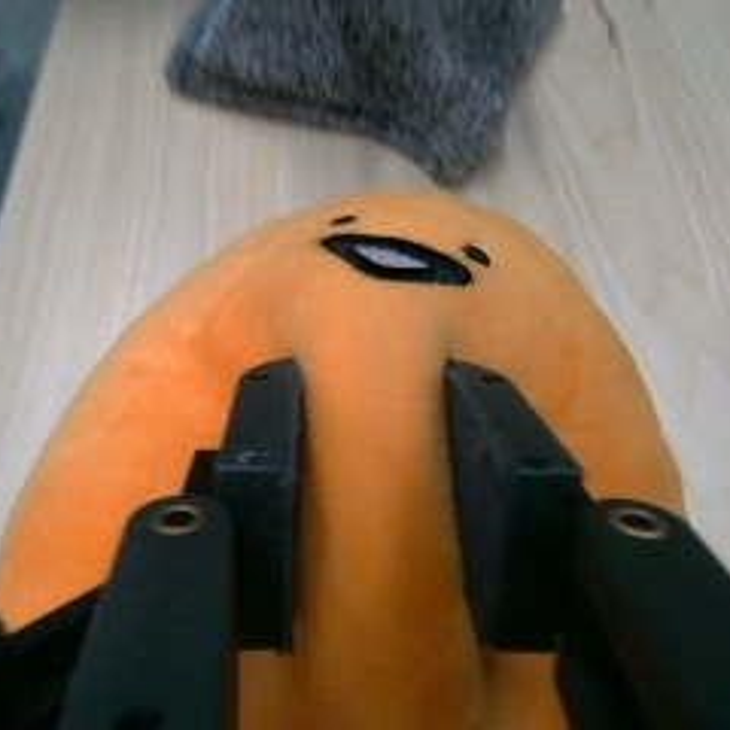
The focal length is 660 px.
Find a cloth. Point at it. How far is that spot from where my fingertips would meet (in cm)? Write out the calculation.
Where the fingertips would meet: pixel (356, 403), depth ≈ 11.2 cm
Cloth: pixel (387, 68), depth ≈ 25.2 cm
Forward = object depth − fingertip depth = 25.2 − 11.2 = 14.0 cm
Right of the fingertips ≈ 2.3 cm
Down from the fingertips ≈ -12.0 cm
Distance = √(forward² + right² + down²) = √(14.0² + 2.3² + (-12.0)²) = 18.6 cm
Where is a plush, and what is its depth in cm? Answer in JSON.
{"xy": [387, 284], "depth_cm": 11.9}
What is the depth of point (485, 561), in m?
0.079
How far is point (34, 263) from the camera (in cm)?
24.2
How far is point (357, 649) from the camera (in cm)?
8.4
